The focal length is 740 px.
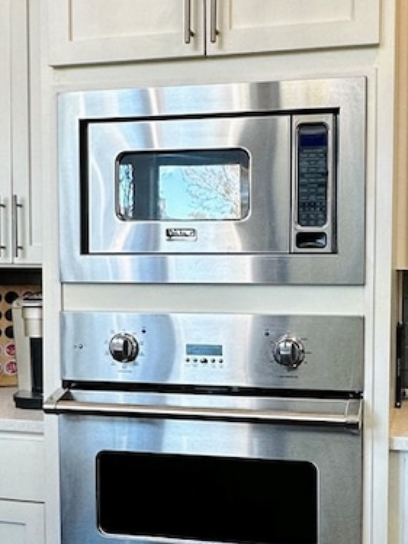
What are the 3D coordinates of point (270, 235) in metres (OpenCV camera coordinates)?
(0.16, -0.08, 1.74)

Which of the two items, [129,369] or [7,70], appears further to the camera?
[7,70]

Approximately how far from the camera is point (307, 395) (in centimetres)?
172

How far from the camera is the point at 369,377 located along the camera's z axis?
1687 mm

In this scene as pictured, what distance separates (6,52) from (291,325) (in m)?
1.35

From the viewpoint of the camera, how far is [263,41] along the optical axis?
175 centimetres

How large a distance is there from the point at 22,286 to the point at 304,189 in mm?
1317

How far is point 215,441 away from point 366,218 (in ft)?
2.11

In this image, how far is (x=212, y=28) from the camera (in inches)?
70.4

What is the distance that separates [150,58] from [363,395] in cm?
97

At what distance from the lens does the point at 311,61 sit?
1.74m

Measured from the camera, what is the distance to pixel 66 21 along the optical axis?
192 cm

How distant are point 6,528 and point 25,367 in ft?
1.54

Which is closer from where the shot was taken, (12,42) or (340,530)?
(340,530)

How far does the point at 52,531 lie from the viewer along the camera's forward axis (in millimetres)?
1921

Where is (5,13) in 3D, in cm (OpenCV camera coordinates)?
(-61, -80, 242)

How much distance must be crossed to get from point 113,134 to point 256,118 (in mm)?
363

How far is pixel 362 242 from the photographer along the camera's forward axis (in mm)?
1670

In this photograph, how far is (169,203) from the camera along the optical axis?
1835 millimetres

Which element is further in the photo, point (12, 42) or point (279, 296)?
point (12, 42)

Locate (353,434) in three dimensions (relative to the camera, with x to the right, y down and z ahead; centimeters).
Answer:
(35, 38, 167)
